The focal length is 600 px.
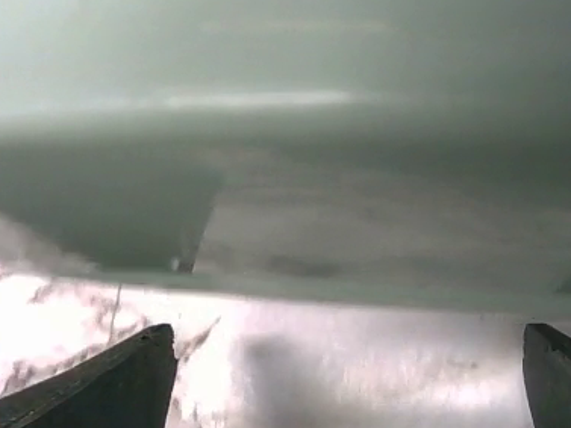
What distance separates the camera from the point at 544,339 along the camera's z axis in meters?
0.123

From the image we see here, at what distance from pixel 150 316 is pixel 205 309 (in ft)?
0.063

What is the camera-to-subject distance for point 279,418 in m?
0.164

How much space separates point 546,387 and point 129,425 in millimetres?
89

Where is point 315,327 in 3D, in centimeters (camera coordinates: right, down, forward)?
(0.9, 3.2, 16.7)

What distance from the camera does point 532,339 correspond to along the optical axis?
13.2 cm

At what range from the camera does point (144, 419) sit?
0.132m

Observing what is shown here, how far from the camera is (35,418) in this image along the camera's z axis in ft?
0.307

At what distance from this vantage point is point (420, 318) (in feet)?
0.510

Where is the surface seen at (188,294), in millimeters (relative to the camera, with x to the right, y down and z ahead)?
(-29, 25, 187)

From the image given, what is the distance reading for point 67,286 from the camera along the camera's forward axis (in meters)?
0.206

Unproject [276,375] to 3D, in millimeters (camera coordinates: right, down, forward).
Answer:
(-3, 46, 168)

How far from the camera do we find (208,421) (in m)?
0.172

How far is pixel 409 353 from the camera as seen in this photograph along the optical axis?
154 mm
